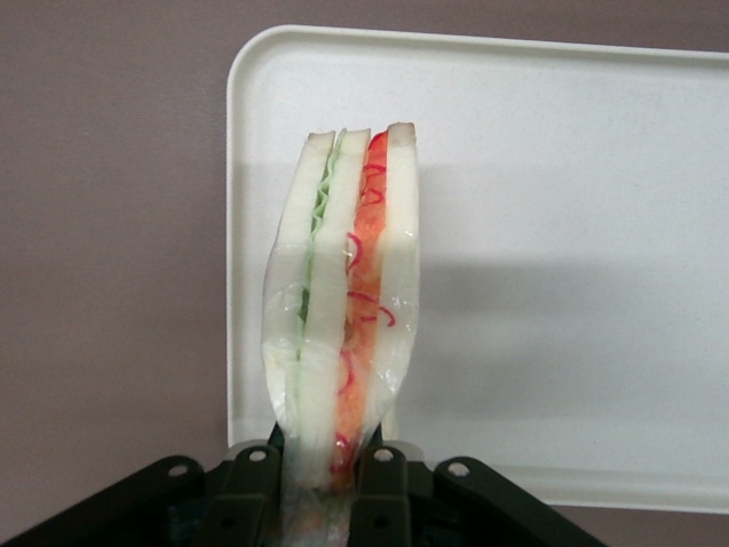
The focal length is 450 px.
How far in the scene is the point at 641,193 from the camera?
0.250 metres

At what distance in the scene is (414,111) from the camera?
242 mm

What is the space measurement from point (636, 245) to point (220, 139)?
0.246m

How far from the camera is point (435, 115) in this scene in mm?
243

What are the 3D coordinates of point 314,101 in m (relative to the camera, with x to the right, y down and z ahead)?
(-0.027, -0.094, 0.242)

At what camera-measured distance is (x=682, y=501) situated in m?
0.284

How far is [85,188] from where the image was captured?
25.4 centimetres

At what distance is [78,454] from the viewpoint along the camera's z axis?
286 mm

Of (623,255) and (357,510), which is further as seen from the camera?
(623,255)

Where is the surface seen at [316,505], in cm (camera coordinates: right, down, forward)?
(-1.3, 6.1, 11.6)

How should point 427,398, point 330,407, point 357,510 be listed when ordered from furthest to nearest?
point 427,398
point 330,407
point 357,510

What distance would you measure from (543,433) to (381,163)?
21.1 cm

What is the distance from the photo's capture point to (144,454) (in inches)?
11.23

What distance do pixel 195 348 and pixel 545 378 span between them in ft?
0.709

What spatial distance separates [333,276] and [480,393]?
174mm

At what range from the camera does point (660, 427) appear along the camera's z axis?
27.7cm

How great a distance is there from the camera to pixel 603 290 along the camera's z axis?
0.261 meters

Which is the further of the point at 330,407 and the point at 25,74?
the point at 25,74

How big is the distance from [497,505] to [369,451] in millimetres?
37

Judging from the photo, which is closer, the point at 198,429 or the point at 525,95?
the point at 525,95

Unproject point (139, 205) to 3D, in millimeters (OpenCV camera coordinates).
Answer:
(-130, -39, 256)

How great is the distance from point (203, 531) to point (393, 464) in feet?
0.158

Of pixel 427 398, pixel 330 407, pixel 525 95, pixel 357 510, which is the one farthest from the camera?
pixel 427 398
